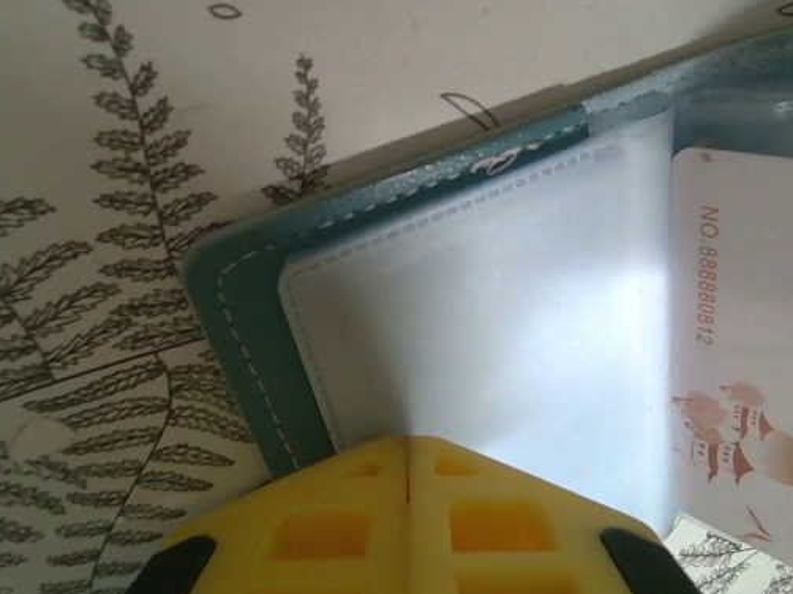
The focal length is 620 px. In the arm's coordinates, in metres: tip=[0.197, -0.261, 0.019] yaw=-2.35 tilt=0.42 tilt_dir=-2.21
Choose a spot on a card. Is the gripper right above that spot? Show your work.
Card: at (785, 242)
Spot straight below the gripper: (389, 436)
Offset right in the picture: about 0.050 m
Offset up in the picture: about 0.033 m
Picture right, in the arm's axes = (cos(yaw), sin(yaw)) = (cos(-2.35), sin(-2.35)) = (-0.703, -0.711)
Picture up, in the arm's axes = (-sin(yaw), cos(yaw)) = (0.711, -0.703)
Move = offset right * picture right + offset up * picture up = 0.050 * (-0.703, -0.711) + 0.033 * (0.711, -0.703) = (-0.012, -0.059) m
Goal = tip + move = (0.197, -0.261) + (-0.012, -0.059) = (0.185, -0.320) m
Length of the move = sqrt((-0.012)^2 + (-0.059)^2) = 0.060 m
Lined up (within 0.02 m)? 0.060 >= 0.02, so no
